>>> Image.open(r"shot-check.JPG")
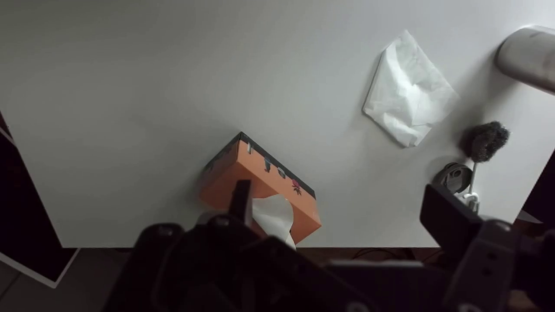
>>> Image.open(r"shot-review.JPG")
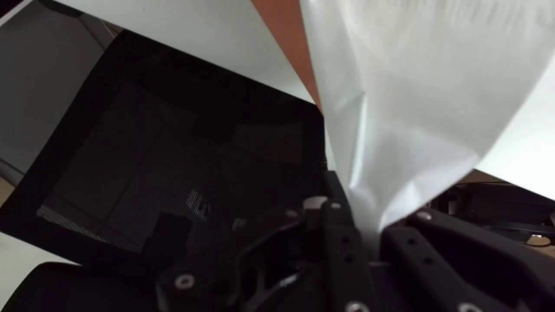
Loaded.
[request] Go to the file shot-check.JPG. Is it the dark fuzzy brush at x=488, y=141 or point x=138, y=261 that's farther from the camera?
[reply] The dark fuzzy brush at x=488, y=141.
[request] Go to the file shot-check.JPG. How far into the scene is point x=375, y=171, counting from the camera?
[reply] Approximately 75 cm.
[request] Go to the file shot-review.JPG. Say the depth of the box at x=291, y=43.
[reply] Approximately 24 cm.
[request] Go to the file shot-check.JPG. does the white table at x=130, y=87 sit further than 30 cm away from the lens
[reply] Yes.
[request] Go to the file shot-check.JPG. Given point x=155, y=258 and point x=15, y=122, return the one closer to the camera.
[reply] Point x=155, y=258 is in front.
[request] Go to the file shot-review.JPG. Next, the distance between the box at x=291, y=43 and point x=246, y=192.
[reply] About 37 cm.
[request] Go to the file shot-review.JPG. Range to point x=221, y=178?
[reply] 59 cm or so.
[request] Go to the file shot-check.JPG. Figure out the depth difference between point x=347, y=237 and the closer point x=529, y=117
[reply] Around 18 cm, I think.
